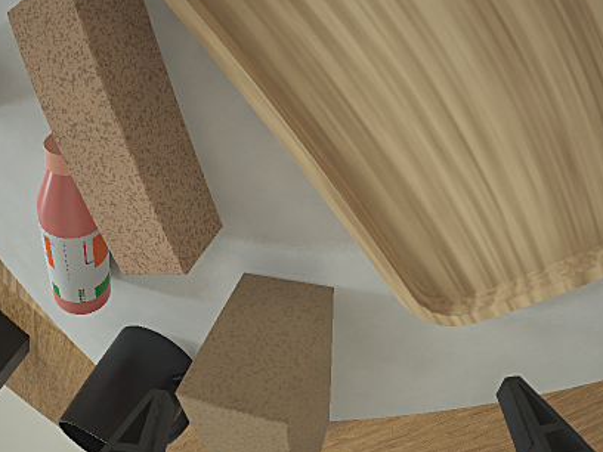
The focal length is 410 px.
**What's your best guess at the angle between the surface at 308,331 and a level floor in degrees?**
90°.

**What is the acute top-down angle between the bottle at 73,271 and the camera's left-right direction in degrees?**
71°.

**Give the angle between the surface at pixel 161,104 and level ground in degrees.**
90°.

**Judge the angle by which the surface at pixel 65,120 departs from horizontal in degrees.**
0°.

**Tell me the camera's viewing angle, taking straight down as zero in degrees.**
37°.

